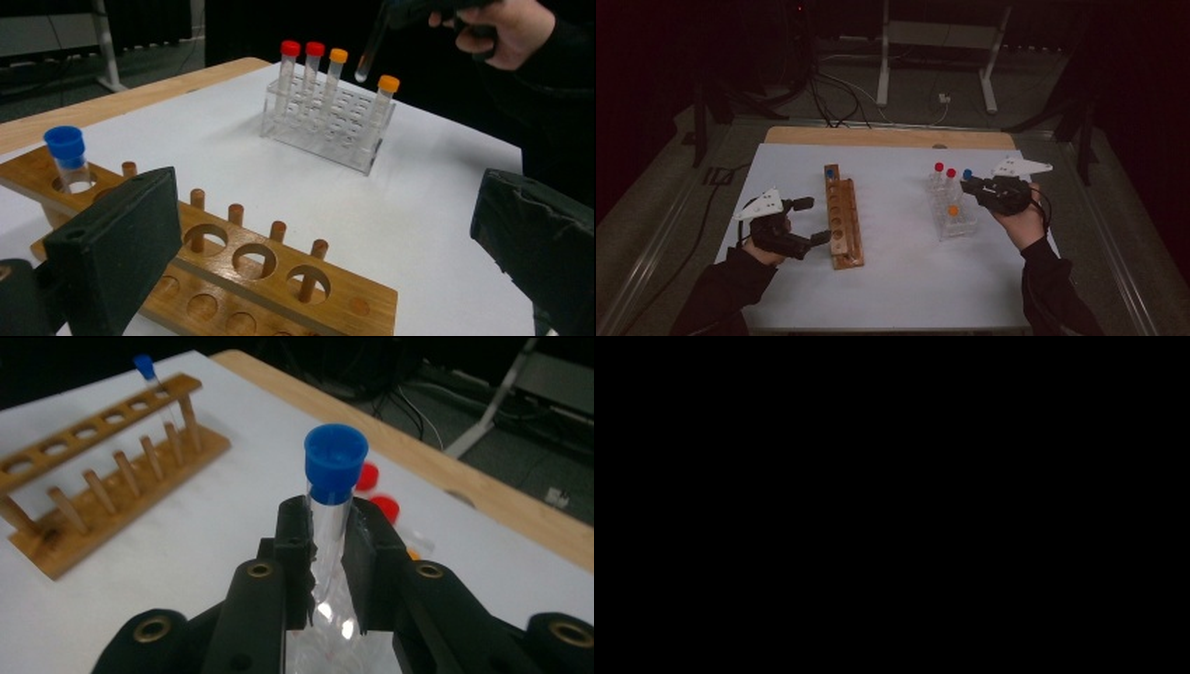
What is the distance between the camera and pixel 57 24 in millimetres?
1381

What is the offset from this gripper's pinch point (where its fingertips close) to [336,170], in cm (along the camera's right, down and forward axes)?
(4.1, -0.6, 27.1)

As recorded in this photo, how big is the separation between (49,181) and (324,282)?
0.170 metres

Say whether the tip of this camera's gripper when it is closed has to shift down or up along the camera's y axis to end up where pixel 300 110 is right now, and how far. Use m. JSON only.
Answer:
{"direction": "up", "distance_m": 0.080}

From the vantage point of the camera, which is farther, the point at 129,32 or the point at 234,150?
the point at 129,32

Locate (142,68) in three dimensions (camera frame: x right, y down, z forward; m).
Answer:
(-1.028, -0.670, 2.009)

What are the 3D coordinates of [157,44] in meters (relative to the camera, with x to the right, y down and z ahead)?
(-1.070, -0.958, 2.324)

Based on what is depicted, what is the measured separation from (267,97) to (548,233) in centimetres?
34.6

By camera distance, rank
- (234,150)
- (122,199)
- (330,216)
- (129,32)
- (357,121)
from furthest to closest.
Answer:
(129,32) → (234,150) → (357,121) → (330,216) → (122,199)

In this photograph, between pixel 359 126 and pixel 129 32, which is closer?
pixel 359 126

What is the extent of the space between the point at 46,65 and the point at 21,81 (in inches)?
9.91

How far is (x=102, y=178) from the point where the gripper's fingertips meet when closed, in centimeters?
15.0

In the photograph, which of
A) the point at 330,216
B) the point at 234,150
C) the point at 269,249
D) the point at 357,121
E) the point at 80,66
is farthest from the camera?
the point at 80,66

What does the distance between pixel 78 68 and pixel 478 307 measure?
228.3 cm

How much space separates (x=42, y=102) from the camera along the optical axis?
149.3cm

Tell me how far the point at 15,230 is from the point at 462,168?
0.509 m

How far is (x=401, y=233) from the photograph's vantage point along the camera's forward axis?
315mm

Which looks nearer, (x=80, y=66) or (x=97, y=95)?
(x=97, y=95)

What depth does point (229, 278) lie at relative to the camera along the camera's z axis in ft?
0.486

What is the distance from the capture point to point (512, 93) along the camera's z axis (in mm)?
389

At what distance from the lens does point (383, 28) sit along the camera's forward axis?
32.0cm

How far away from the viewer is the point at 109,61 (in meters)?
1.589

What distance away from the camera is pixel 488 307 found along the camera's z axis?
260 millimetres

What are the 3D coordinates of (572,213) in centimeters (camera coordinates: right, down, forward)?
(5.7, 0.9, 6.3)

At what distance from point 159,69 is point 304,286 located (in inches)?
85.68

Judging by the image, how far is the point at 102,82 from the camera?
1.691 m

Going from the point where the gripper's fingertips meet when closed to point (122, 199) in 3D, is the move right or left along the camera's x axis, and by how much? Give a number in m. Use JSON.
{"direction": "left", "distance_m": 0.048}
